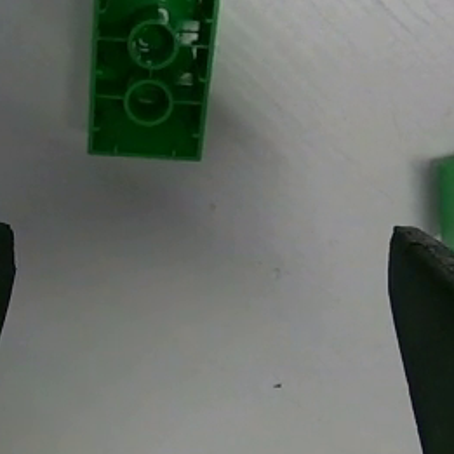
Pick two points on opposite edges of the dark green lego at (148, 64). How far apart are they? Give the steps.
Actual size ≈ 3.1 cm
Opposite edges: (93, 62), (211, 68)
Size in pixels = √((211 - 93)² + (68 - 62)²) = 118 px
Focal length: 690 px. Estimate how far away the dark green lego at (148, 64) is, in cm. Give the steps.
Depth = focal length × actual size / size in pixels = 690 × 3.1 / 118 = 18.1 cm
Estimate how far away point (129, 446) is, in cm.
26.3
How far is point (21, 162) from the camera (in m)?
0.210
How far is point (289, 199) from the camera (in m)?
0.225
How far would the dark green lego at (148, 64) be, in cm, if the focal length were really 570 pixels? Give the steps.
Depth = focal length × actual size / size in pixels = 570 × 3.1 / 118 = 15.0 cm
